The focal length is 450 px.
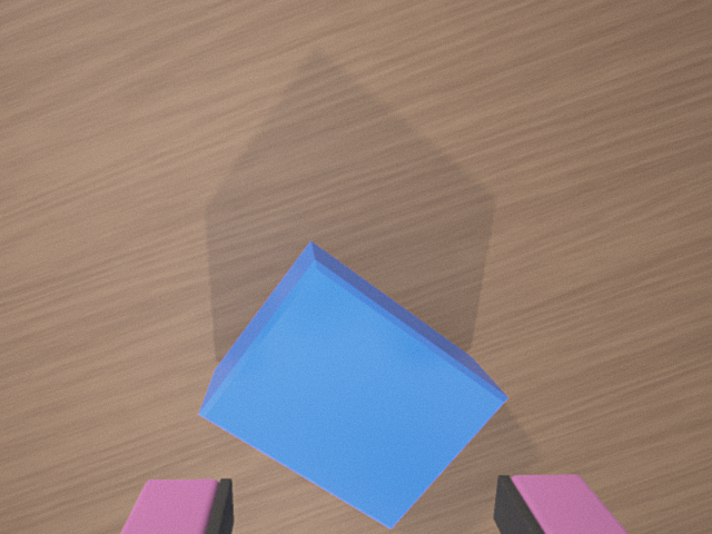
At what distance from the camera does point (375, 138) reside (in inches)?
4.82

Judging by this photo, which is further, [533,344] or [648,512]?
[648,512]

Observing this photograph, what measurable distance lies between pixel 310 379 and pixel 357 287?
0.98 inches

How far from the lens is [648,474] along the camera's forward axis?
162 mm

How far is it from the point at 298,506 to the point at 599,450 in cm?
10.2

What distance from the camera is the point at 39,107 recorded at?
108 millimetres

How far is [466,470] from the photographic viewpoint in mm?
152

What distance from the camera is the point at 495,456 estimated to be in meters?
0.15

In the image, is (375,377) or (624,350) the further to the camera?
(624,350)

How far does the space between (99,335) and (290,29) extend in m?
0.10

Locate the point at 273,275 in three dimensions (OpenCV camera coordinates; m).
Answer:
(-0.024, 0.002, 0.127)

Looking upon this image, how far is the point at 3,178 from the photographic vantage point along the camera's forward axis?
0.11 metres

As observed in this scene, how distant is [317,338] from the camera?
10.5 centimetres

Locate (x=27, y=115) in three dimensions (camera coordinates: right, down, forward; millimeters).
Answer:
(-85, -39, 108)

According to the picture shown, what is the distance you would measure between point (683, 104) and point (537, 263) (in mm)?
58

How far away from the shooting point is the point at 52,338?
123 mm
